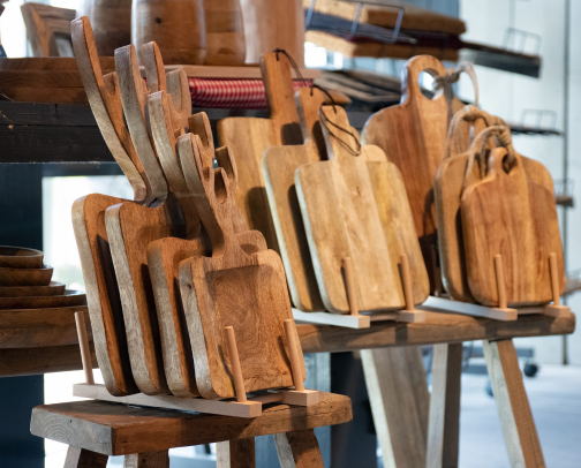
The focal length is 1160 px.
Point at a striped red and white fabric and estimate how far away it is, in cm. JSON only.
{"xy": [232, 92], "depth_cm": 226.0}
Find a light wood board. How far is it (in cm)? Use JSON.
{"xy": [417, 143], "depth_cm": 236.1}
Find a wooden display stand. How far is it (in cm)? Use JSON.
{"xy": [200, 402], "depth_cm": 156.2}
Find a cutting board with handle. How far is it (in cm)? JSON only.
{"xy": [93, 214], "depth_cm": 158.1}
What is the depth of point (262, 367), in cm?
160.9
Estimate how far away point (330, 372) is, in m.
2.709
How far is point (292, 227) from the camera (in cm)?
206.2
